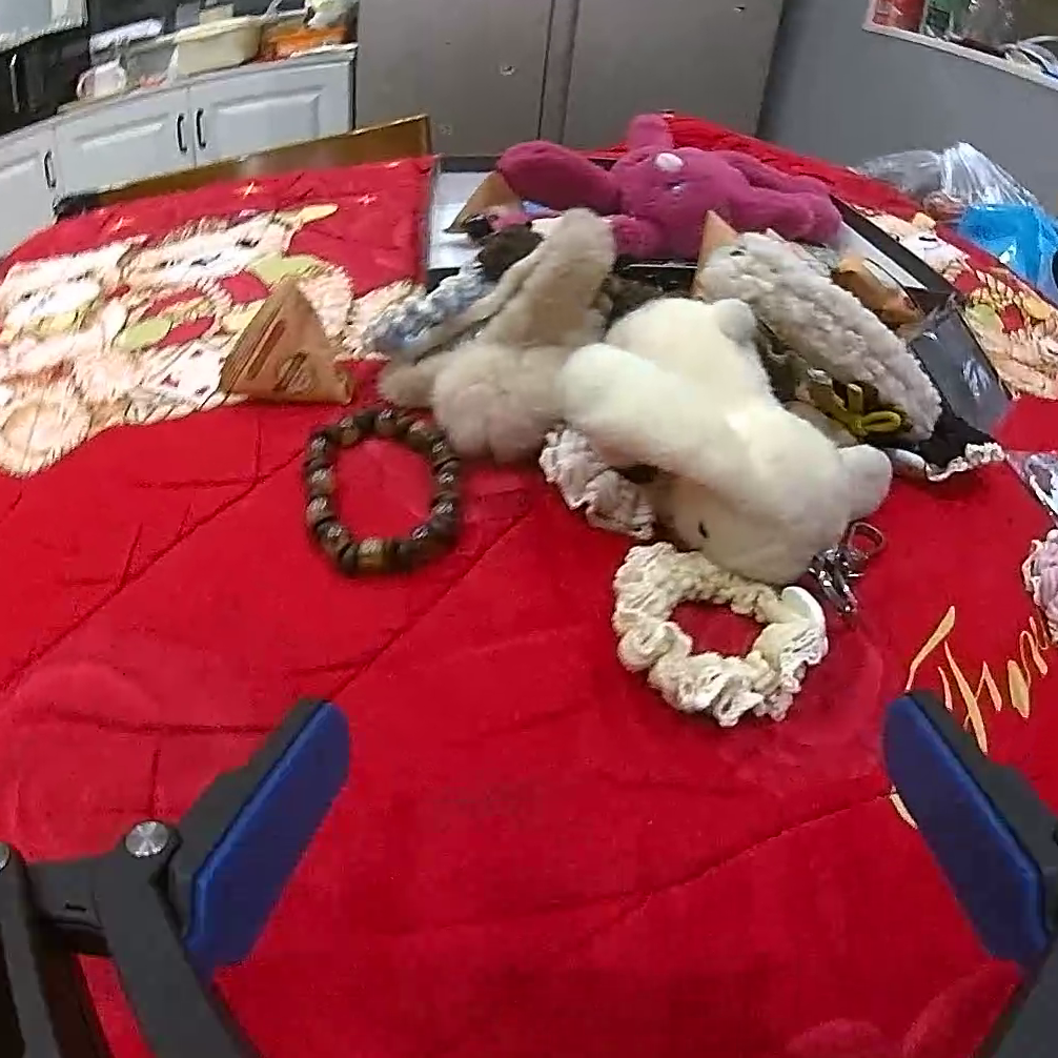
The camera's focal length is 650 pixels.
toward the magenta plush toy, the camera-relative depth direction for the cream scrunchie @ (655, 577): farther
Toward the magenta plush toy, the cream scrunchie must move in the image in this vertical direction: up.
